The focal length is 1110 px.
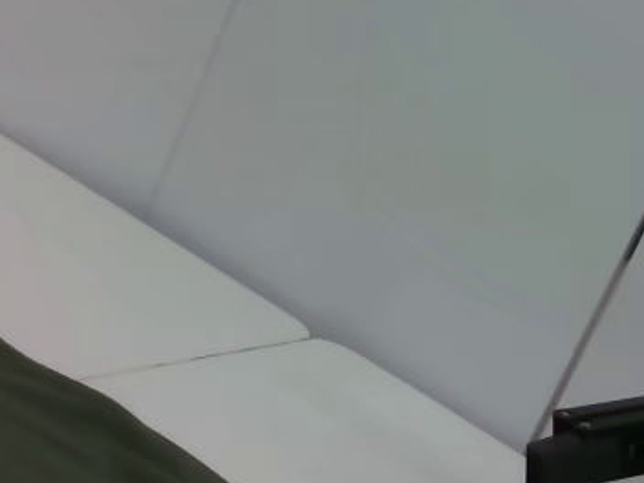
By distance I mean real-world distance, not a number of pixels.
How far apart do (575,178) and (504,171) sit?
0.176 ft

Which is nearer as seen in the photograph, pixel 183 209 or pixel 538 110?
pixel 538 110

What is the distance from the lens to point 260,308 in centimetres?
87.5

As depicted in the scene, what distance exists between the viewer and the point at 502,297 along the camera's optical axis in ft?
2.769

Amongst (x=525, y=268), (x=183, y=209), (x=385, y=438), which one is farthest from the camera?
(x=183, y=209)

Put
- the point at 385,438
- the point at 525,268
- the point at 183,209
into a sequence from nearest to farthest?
the point at 385,438 → the point at 525,268 → the point at 183,209

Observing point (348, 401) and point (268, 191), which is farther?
point (268, 191)

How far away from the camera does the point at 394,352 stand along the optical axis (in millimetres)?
879

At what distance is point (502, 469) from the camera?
30.39 inches

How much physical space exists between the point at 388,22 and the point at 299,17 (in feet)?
0.261

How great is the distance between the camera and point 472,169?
850 mm

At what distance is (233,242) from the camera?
939mm

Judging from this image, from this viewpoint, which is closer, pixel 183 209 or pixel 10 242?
pixel 10 242

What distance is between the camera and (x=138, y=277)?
2.682 feet

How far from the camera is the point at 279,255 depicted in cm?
92.1

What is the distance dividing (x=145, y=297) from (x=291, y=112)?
218 mm

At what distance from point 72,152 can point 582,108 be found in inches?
18.03

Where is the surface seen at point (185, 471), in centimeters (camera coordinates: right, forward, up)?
(-6.6, 55.0, -11.2)

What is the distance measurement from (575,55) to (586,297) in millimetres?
178

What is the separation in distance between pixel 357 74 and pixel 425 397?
0.260 metres

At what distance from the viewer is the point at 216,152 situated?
94.4 centimetres

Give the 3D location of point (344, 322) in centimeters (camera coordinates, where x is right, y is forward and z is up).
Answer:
(1.8, 89.6, -6.5)

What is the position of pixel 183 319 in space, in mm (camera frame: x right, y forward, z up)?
(-96, 776, -54)
